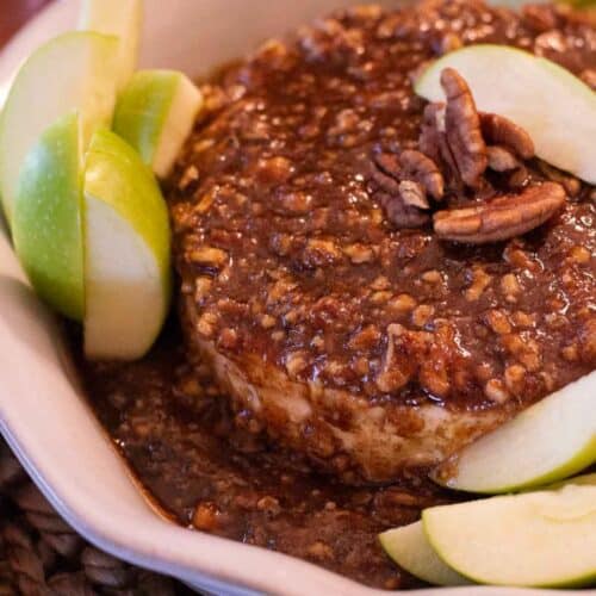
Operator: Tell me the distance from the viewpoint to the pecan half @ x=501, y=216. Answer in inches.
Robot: 14.8 in.
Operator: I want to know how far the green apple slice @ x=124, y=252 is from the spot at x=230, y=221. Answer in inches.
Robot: 1.3 in.
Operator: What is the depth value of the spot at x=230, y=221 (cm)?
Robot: 40.7 cm.
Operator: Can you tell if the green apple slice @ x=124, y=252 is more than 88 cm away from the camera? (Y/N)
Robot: N.
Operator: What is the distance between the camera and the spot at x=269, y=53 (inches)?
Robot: 18.3 in.
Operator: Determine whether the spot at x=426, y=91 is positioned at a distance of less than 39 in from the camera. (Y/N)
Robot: Y.
